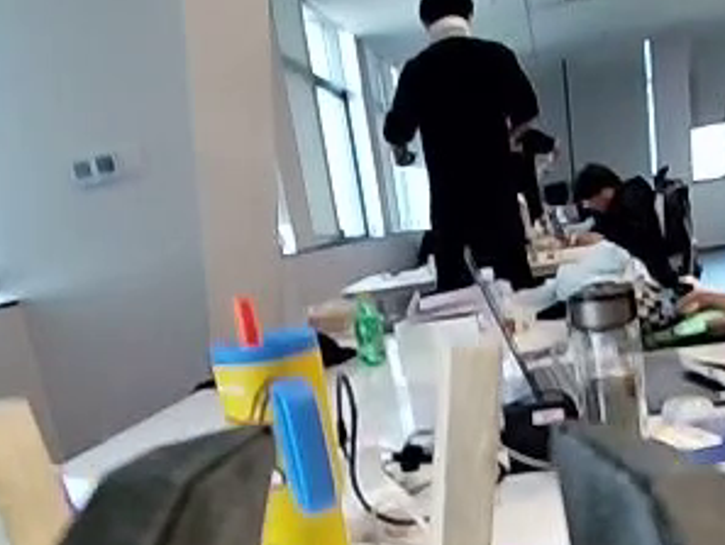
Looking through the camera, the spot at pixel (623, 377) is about 26.9 inches away.
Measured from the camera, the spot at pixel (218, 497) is 3.0 inches away.
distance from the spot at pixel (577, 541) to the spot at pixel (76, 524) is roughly 2.1 inches
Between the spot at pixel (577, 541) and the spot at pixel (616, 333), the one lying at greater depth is the spot at pixel (616, 333).
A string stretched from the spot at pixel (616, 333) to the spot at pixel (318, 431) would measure 12.9 inches.
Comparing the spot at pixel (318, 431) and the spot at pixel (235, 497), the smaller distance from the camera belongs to the spot at pixel (235, 497).
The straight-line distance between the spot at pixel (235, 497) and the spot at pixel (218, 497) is 0.2 inches.
